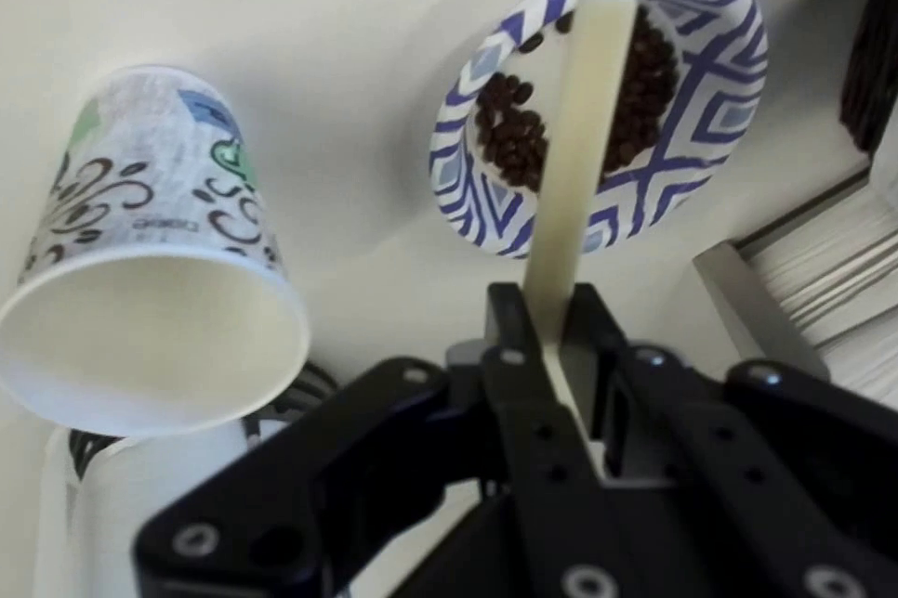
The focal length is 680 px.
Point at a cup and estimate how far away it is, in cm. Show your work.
Position in the image: (148, 341)
Endpoints: (110, 435), (237, 127)
Apparent size = sqrt((237 - 110)^2 + (435 - 127)^2) = 333 px
Physical size: about 11.6 cm
Distance from the camera = focal length * physical size / apparent size = 680 * 11.6 / 333 = 23.7 cm
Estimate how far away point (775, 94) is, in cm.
35.0
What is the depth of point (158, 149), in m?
0.211
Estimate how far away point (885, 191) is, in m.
0.324
